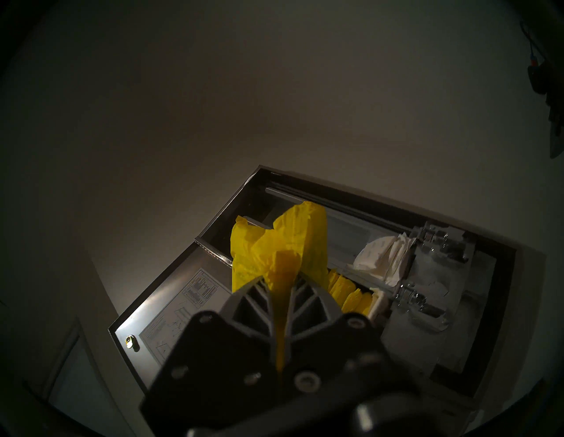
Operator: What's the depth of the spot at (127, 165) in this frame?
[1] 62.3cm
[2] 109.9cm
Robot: 2
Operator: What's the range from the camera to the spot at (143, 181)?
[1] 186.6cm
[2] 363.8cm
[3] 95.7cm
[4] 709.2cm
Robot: 3
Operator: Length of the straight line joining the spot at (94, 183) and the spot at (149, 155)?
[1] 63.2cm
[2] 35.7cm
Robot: 2
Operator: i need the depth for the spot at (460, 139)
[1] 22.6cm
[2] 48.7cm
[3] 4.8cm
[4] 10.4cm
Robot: 2
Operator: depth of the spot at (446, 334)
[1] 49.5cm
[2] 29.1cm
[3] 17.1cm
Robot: 2
